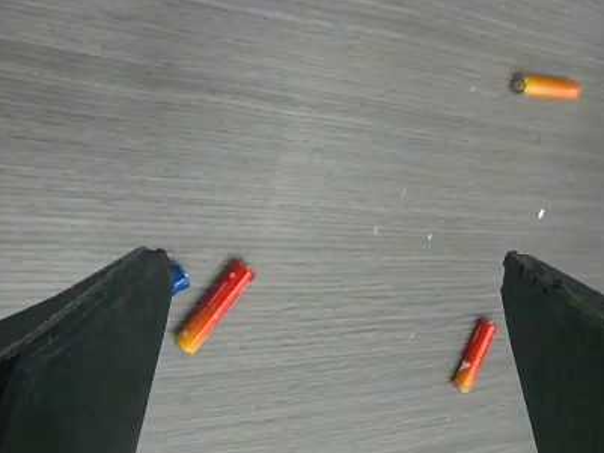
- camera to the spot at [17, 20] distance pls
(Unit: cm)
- roughly 19.3cm
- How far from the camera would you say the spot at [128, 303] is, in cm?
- roughly 12.6cm
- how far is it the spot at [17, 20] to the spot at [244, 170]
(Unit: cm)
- roughly 9.6cm
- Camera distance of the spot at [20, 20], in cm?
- roughly 19.3cm
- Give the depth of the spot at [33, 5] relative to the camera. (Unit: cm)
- roughly 19.4cm
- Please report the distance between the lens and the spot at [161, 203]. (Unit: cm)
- roughly 23.5cm
